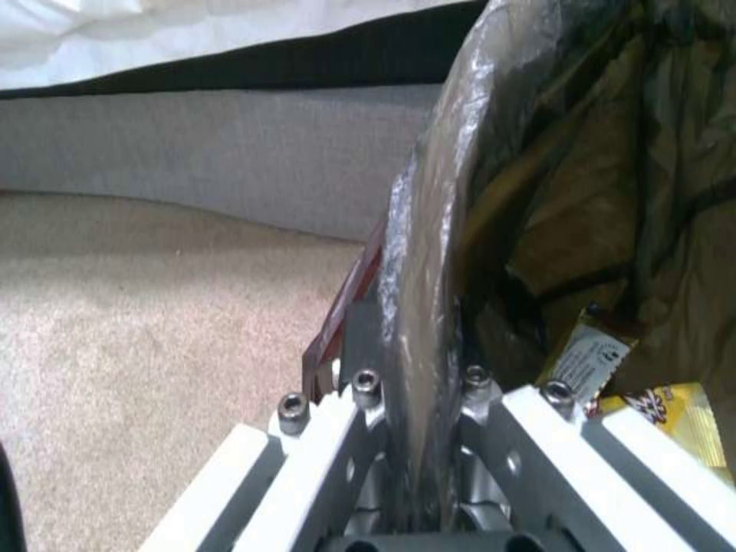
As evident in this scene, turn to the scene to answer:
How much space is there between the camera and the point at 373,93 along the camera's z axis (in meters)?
0.481
